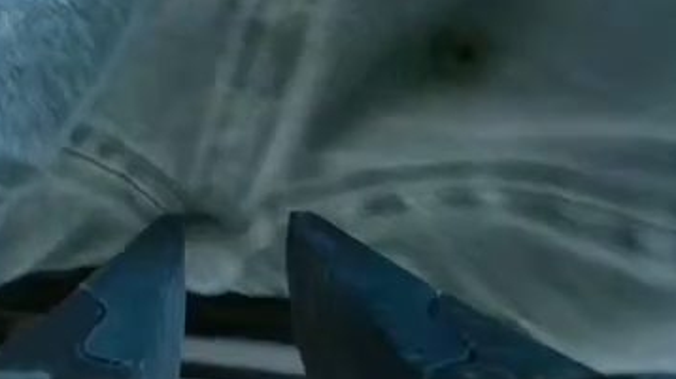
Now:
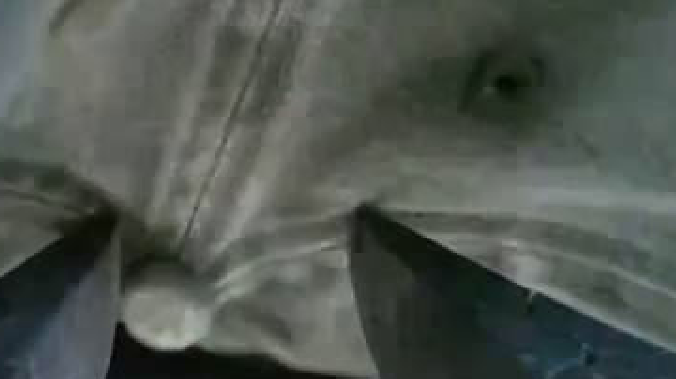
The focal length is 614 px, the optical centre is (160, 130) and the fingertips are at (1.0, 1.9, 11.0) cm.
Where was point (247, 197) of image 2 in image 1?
[268, 162]
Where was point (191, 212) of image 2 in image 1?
[225, 176]
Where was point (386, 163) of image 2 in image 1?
[374, 122]
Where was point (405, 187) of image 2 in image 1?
[389, 141]
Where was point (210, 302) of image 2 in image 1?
[240, 253]
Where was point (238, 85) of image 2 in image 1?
[261, 67]
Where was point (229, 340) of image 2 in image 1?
[257, 284]
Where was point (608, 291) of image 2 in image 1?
[550, 209]
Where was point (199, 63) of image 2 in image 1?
[230, 50]
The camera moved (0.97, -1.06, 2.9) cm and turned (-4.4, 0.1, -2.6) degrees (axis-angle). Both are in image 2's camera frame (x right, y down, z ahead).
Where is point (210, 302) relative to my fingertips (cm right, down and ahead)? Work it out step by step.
Match in image 1: (240, 253)
Lens distortion: small
With the camera's turn undone = (240, 253) rotated by (4.4, -0.1, 2.6) degrees = (233, 208)
Parallax in y = 208 - 302 = -94 px
Pixels from centre = 208 - 130 = 78 px
Depth = (focal length * move down - pixels from centre * move ahead) / parallax = (614 * (-1.06) - 78 * 2.9) / (-94) = (-650.84 - 226.2) / (-94) = -877.04 / (-94) = 9.3 cm
Right of the camera = (x - centre x) * depth / focal length = (210 - 160) * 9.3 / 614 = 0.8 cm
Down from the camera = (y - centre y) * depth / focal length = (302 - 130) * 9.3 / 614 = 2.6 cm
From the fingertips = (right, down, depth) - fingertips = (0.8, 2.6, 9.3) - (1.0, 1.9, 11.0) = (-0.2, 0.7, -1.7) cm
Is that point where the fingertips would close? yes
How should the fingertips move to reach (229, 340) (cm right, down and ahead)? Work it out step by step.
Match in image 1: (257, 284)
Lens distortion: small
With the camera's turn undone = (257, 284) rotated by (4.4, -0.1, 2.6) degrees = (248, 239)
Parallax in y = 239 - 340 = -101 px
Pixels from centre = 239 - 130 = 109 px
Depth = (focal length * move down - pixels from centre * move ahead) / parallax = (614 * (-1.06) - 109 * 2.9) / (-101) = (-650.84 - 316.1) / (-101) = -966.94 / (-101) = 9.6 cm
Right of the camera = (x - centre x) * depth / focal length = (229 - 160) * 9.6 / 614 = 1.1 cm
Down from the camera = (y - centre y) * depth / focal length = (340 - 130) * 9.6 / 614 = 3.3 cm
From the fingertips = (right, down, depth) - fingertips = (1.1, 3.3, 9.6) - (1.0, 1.9, 11.0) = (0.1, 1.4, -1.4) cm
Is that point where the fingertips would close? yes
